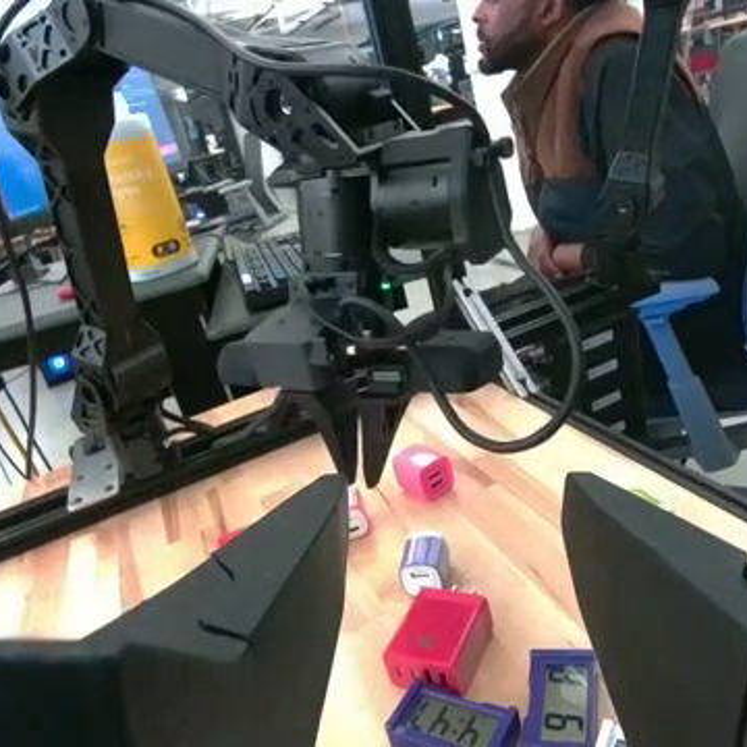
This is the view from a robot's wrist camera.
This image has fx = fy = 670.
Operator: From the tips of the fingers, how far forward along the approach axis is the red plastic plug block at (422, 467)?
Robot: roughly 39.5 centimeters
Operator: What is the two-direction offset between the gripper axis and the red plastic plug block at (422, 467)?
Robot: right by 0.8 centimeters; down by 19.9 centimeters
